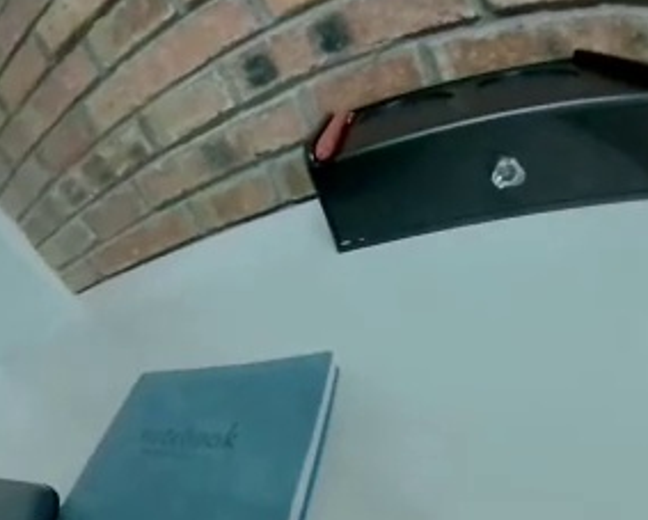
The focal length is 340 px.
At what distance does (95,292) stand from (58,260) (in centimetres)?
11.2

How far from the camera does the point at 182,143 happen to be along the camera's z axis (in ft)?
1.30

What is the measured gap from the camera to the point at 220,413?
14.6 centimetres

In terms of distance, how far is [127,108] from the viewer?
379 millimetres

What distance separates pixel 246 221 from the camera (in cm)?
43.9

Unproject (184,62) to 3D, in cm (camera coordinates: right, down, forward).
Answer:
(-13.6, -21.8, 35.0)

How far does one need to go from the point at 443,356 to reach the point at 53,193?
1.871 ft

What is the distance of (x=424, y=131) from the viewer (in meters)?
0.22

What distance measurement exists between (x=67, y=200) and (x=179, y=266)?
241mm

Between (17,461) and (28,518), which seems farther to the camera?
(17,461)

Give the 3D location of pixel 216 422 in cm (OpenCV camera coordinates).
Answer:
(-4.9, 7.4, 14.2)

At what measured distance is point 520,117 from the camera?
205 mm

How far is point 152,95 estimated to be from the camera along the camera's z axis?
370 mm

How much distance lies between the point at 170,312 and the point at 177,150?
0.685 ft

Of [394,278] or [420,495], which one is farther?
[394,278]

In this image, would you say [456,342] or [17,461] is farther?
[17,461]

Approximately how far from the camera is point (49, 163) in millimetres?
425

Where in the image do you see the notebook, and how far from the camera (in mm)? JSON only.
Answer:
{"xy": [195, 459], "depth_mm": 128}
